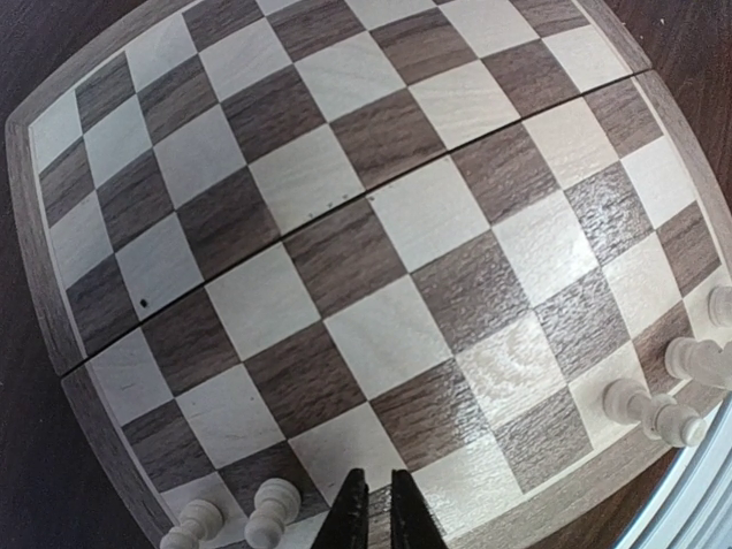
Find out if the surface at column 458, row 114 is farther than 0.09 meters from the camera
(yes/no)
yes

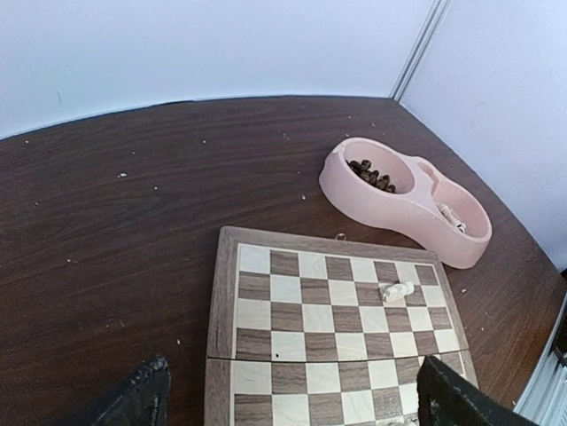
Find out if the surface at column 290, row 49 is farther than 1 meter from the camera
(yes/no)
no

